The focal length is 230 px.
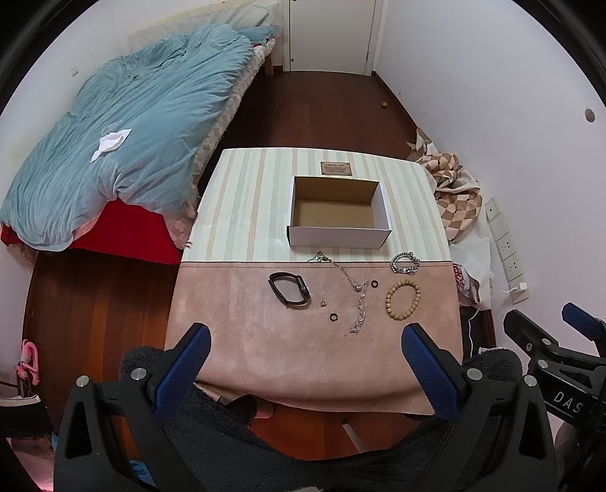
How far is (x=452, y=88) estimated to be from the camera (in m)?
0.800

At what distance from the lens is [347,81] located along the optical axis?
1752 mm

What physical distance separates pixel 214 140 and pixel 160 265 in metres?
0.601

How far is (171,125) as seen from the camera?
0.435m

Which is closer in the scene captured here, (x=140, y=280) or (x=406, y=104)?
(x=140, y=280)

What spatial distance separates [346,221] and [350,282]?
0.436 feet

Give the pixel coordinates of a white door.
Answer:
(329,34)

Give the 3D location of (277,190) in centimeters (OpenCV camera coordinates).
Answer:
(-6.1, -15.0, 50.9)

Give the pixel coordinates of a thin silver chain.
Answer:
(361,309)

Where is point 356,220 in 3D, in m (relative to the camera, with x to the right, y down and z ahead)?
(0.110, -0.076, 0.474)

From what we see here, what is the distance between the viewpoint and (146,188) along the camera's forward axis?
1.359 ft

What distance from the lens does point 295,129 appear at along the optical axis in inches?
52.23

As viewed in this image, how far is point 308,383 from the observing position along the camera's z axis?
33.8 cm

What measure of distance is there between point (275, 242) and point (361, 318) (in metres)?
0.214

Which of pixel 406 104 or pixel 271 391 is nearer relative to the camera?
pixel 271 391

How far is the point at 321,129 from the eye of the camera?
4.373ft

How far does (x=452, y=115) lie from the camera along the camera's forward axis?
34.84 inches

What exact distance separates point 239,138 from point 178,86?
73.8 cm

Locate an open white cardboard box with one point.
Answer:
(338,226)

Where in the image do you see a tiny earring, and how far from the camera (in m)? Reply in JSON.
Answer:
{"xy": [322, 301], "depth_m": 0.400}

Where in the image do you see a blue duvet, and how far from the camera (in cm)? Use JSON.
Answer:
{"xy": [125, 151], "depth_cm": 37.0}

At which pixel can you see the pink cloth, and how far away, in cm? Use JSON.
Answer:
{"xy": [264, 340], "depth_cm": 36.8}

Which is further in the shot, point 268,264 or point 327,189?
point 327,189
